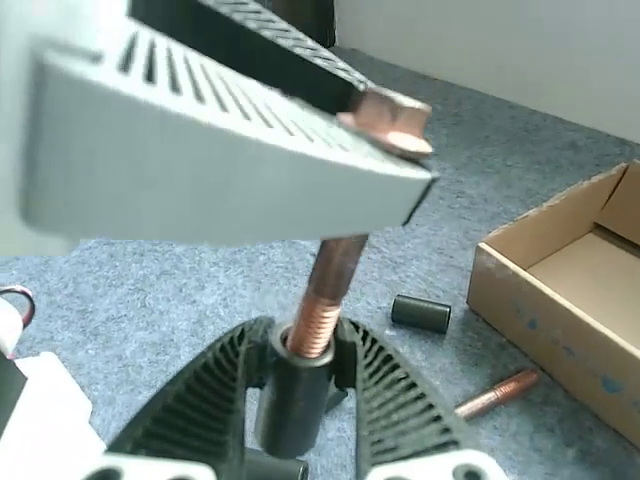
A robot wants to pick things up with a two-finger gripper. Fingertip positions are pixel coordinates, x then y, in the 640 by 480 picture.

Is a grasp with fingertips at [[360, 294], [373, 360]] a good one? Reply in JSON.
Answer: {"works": false, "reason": "misses"}

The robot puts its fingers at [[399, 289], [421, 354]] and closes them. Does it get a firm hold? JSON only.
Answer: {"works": true}

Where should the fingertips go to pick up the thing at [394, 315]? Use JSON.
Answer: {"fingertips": [[412, 347], [421, 293]]}

